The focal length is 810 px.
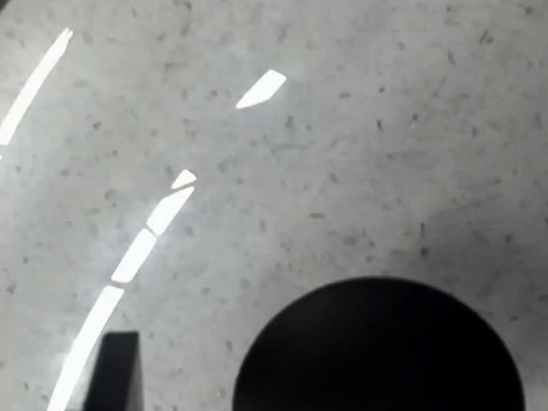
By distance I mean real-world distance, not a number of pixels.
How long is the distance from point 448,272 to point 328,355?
75 mm

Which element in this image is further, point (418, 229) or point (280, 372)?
point (418, 229)

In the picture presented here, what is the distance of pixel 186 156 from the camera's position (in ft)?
0.724

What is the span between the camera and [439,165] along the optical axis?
0.724ft

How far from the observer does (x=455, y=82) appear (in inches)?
8.57

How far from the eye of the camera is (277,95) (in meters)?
0.218

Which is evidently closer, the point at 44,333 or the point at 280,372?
the point at 280,372

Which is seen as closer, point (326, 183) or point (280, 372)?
point (280, 372)

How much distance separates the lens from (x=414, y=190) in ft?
0.727

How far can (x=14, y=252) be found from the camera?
225 millimetres

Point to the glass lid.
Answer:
(433,133)

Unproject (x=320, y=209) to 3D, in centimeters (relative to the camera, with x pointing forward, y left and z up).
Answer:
(22.2, -1.2, -0.1)

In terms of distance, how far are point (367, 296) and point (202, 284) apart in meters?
0.077

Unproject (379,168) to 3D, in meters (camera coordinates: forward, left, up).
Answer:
(0.221, -0.028, 0.010)

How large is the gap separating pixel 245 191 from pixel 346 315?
0.234 ft

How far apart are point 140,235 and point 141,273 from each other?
0.035 ft

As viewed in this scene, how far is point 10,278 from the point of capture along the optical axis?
22.6cm

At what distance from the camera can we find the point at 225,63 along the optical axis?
217 mm
